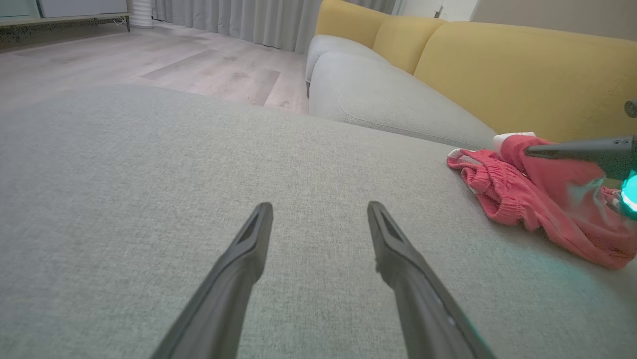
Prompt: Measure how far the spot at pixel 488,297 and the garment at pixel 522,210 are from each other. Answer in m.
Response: 0.108 meters

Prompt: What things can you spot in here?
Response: I can see gripper fingers, crumpled red fabric, a grey and yellow sofa, a curtain, a wood floor and part of a cabinet.

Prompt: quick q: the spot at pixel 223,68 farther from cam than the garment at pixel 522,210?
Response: yes

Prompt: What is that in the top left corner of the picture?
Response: It's part of a pale cabinet standing on thin legs.

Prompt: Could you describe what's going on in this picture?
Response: The view looks across a grey fabric surface with two dark gripper fingers reaching in from the bottom. On the right, another dark gripper is at a crumpled heap of red cloth, with a glowing teal light beside it. Behind are a grey and yellow sofa, a pale wood floor, a curtain and part of a cabinet.

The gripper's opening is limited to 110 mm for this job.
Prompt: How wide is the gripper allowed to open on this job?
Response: It's allowed to open up to 110 mm.

